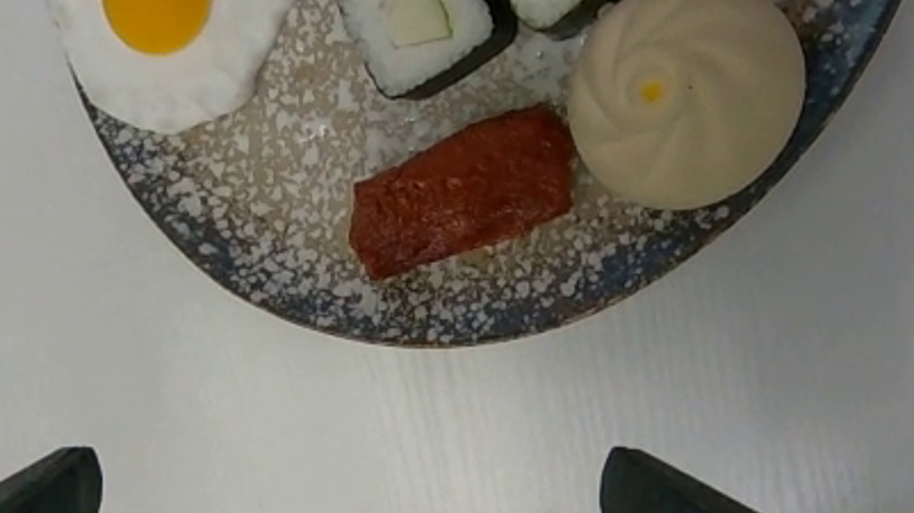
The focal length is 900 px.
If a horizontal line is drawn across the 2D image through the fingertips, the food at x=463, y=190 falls above it.
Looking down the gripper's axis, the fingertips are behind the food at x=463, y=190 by 128 mm.
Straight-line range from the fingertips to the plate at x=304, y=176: 178 mm.
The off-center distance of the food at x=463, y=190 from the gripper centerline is 34 mm to the right.
